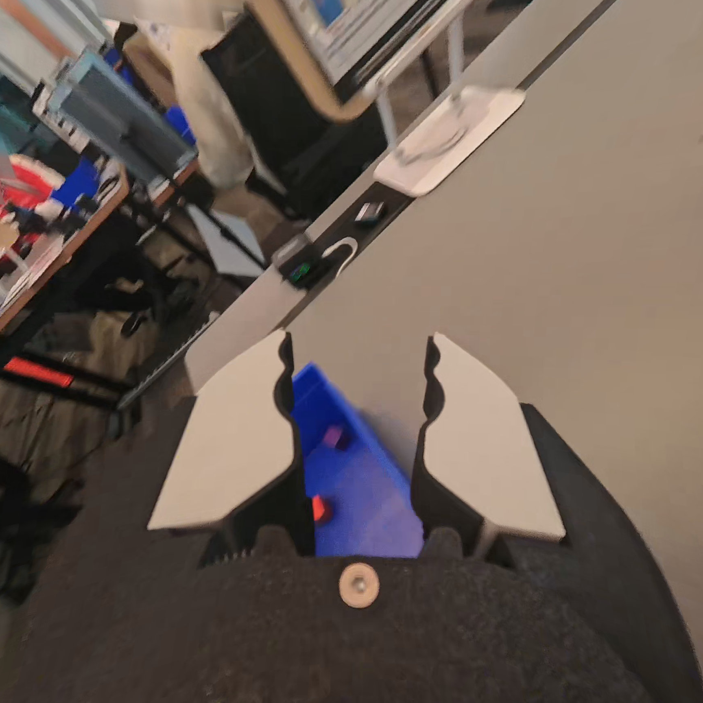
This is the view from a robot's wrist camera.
**How far into the scene is the surface at (25, 125), counting from the camera?**
13.0 ft

**When you look at this photo, can you tell me which of the two, the surface at (594, 115) or the surface at (149, 98), is positioned farther away from the camera that took it?**
The surface at (149, 98)

**depth from camera for the surface at (13, 343)**
5.0 ft

**Tell me the distance from the viewpoint to the surface at (7, 455).**
9.7 ft

